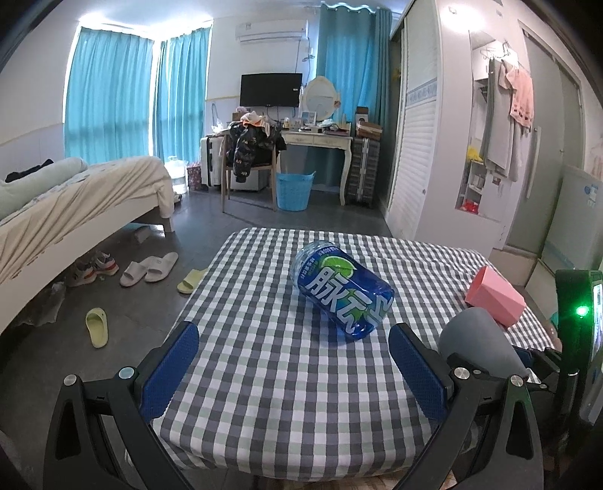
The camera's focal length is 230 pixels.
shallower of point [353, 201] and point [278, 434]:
point [278, 434]
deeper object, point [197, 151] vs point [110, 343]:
point [197, 151]
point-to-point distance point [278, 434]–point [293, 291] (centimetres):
18.3
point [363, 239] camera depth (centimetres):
44.3
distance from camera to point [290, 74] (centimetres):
203.5
